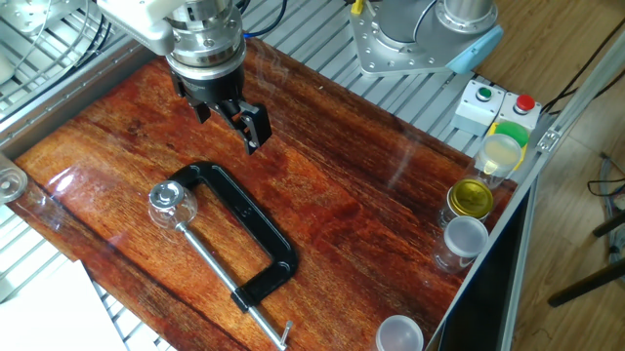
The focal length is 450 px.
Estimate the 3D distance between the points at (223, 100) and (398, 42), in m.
0.570
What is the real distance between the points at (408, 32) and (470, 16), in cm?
16.0
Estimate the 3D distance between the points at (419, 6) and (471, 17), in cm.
13.0
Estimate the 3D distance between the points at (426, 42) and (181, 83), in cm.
53.6
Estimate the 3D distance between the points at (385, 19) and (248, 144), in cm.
53.1
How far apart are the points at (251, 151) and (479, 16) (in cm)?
49.1
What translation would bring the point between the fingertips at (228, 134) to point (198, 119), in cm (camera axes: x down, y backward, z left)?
-2.1, -0.1, 4.2
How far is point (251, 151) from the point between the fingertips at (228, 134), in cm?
5.2
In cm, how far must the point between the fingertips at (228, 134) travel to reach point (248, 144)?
5.7
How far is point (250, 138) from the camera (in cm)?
58.7
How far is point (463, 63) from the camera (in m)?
0.871
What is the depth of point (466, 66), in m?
0.881
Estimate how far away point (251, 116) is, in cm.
53.7
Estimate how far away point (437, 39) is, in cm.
88.2
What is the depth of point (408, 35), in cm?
95.0
